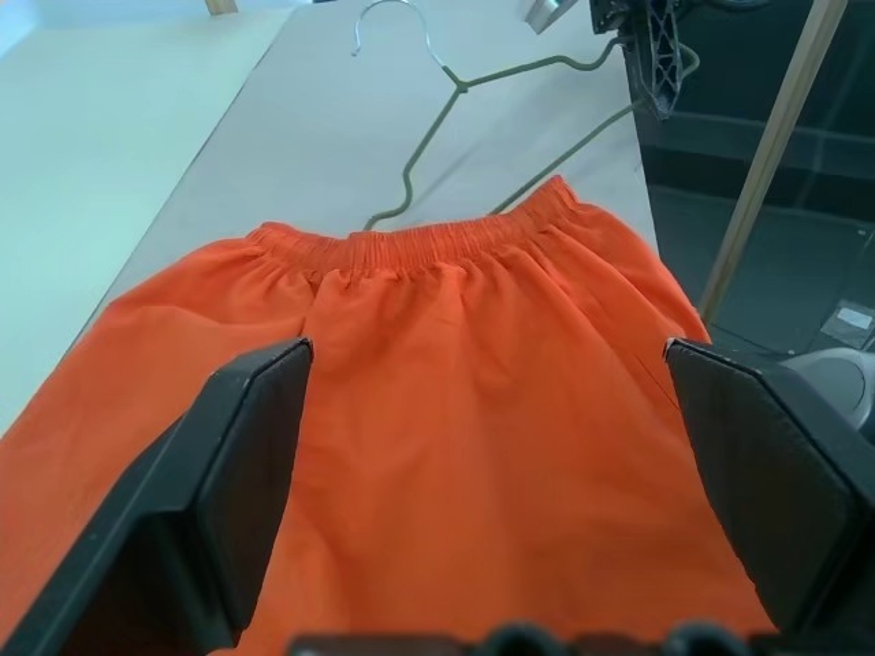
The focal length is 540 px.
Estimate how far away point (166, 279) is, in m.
0.346
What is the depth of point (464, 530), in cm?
25.4
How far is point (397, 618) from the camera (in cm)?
23.1
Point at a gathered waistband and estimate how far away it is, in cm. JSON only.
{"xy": [447, 242], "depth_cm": 33.8}
